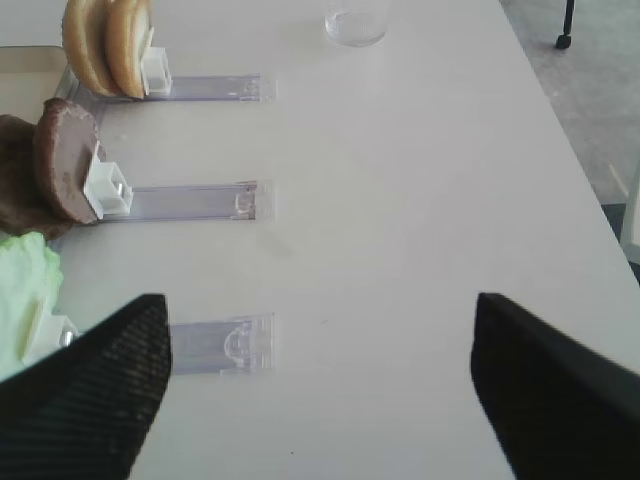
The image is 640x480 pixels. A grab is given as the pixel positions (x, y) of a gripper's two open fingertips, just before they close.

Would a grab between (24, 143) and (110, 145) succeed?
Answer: Yes

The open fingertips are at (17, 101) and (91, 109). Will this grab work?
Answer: No

